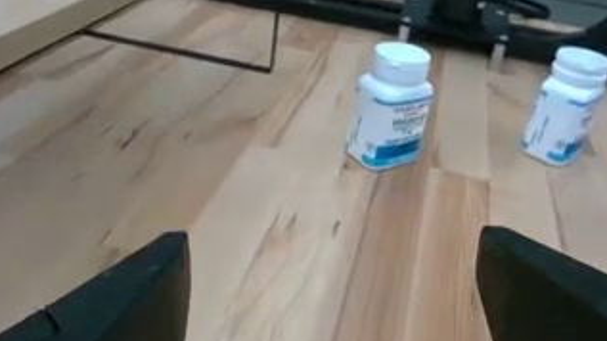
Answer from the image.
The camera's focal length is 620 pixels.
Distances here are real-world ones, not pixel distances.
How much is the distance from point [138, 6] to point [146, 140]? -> Straight line: 31.6 cm.
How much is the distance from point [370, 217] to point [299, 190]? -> Straight line: 5.1 cm.
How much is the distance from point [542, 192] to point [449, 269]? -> Straight line: 13.2 cm.
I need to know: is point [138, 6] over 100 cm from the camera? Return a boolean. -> False
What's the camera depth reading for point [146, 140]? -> About 44.7 cm from the camera.
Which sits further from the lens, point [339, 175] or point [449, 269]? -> It's point [339, 175].
